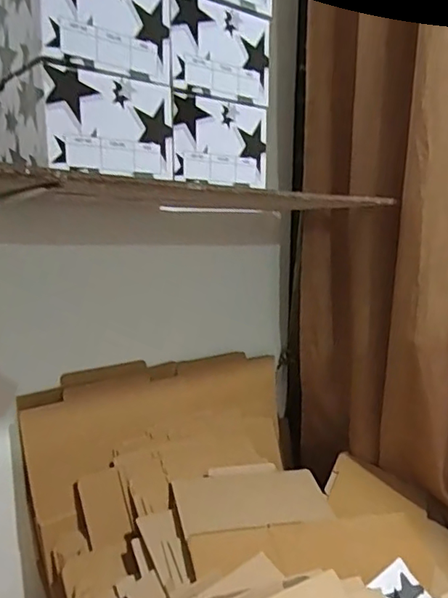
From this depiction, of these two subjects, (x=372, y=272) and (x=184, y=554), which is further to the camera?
(x=372, y=272)

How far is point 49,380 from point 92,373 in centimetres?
7.3

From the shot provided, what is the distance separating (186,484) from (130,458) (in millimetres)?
110

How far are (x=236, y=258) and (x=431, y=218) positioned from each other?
0.377 m

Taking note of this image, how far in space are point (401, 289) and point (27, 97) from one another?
603 millimetres

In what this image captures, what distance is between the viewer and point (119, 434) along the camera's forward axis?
3.051ft

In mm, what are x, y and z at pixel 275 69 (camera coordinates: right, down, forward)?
(98, -422, 1092)

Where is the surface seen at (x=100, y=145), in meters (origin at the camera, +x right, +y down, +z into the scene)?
(-0.127, -0.156, 0.601)

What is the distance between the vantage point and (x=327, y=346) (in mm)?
1081

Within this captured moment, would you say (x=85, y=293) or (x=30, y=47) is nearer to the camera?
(x=30, y=47)

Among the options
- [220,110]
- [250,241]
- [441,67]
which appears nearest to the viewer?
[220,110]

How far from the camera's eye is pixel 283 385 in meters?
1.206

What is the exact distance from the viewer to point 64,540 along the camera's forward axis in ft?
2.783

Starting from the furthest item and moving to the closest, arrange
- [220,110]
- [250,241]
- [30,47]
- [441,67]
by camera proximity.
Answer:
[250,241] → [441,67] → [220,110] → [30,47]

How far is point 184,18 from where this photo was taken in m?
0.653

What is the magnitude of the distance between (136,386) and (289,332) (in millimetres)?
387

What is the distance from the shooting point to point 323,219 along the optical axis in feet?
3.417

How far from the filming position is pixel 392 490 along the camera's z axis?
38.23 inches

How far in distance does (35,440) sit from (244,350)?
1.434ft

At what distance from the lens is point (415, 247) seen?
0.857 metres

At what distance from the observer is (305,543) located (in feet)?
2.697

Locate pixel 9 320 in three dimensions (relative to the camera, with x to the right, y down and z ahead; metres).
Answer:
(-0.333, 0.035, 0.866)

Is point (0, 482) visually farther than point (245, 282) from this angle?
No
